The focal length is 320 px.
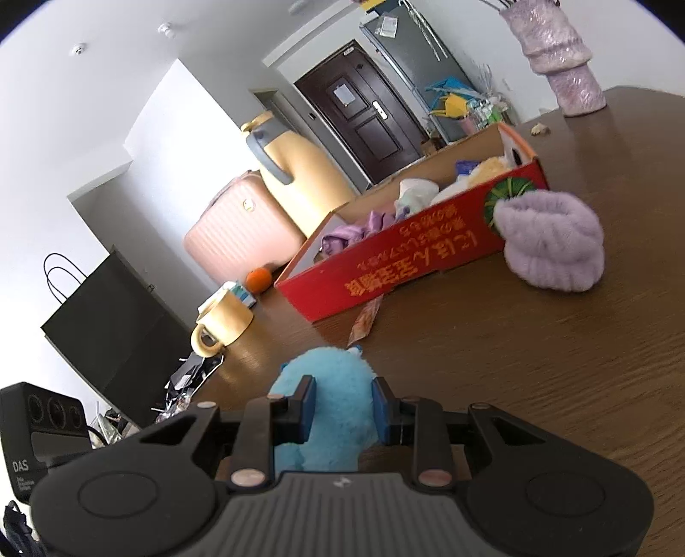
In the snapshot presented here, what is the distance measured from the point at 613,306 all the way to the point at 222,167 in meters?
3.301

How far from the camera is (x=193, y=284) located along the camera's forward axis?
12.819 ft

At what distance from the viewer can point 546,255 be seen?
18.2cm

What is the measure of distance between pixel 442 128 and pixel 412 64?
0.708 metres

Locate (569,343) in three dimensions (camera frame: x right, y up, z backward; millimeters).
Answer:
(140, -22, -161)

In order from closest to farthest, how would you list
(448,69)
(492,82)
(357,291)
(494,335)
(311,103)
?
(494,335)
(357,291)
(492,82)
(448,69)
(311,103)

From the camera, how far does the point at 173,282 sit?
3.967 meters

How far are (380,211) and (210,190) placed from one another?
3070 millimetres

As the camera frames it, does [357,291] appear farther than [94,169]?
No

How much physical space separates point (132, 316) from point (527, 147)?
0.753 m

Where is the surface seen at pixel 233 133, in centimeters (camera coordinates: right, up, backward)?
(-104.3, 164.8, -256.7)

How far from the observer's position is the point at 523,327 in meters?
0.196

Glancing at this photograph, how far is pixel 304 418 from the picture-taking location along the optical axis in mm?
107

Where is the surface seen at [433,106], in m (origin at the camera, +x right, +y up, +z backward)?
(0.833, 1.865, -2.455)

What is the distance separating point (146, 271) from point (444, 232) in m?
4.701

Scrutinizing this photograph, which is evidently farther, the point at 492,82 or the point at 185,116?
the point at 185,116

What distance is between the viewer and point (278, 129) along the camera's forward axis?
0.563 meters

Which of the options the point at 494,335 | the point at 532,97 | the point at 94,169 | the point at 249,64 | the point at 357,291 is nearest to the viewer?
the point at 494,335

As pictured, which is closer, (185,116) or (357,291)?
(357,291)

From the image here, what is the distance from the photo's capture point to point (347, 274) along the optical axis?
348mm

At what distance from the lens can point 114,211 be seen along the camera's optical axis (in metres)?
3.396

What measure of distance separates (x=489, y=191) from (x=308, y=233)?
0.472 meters

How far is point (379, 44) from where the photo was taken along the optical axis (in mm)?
2199
